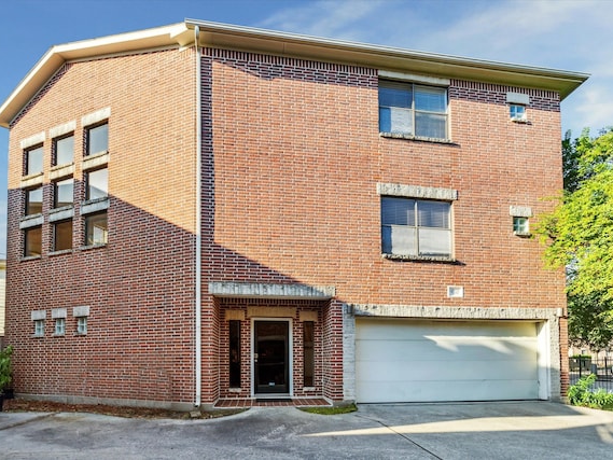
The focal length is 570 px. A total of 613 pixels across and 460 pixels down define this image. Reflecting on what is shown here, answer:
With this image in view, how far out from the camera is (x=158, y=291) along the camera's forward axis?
13783 mm

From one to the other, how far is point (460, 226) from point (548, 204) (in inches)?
113

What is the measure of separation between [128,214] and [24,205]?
205 inches

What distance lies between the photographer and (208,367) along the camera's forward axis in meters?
12.9

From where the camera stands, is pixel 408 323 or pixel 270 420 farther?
pixel 408 323

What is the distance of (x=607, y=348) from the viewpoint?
25.9m

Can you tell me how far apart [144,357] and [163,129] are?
5.68 m

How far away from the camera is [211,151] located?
13.7 meters

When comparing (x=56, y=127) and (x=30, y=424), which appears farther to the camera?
(x=56, y=127)

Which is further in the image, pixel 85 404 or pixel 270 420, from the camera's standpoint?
pixel 85 404

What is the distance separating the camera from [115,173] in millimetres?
15150

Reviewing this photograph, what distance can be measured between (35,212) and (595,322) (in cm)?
1829

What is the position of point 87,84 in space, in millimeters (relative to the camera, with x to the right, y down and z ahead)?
(-6304, -4192, 16232)

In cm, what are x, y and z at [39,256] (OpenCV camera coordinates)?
(-794, 80, 1673)

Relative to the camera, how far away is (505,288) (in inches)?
597

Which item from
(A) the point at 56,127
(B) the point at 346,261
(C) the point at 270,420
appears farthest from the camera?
(A) the point at 56,127

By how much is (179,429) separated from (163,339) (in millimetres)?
2726

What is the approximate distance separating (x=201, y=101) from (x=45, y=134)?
21.1 feet

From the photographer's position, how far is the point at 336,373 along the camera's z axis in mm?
13602

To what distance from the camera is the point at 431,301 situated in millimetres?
14597

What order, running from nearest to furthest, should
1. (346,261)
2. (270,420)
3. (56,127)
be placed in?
(270,420) < (346,261) < (56,127)

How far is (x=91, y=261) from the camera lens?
15400mm

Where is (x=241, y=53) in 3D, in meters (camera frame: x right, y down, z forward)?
(-1.62, -4.43, 14.16)
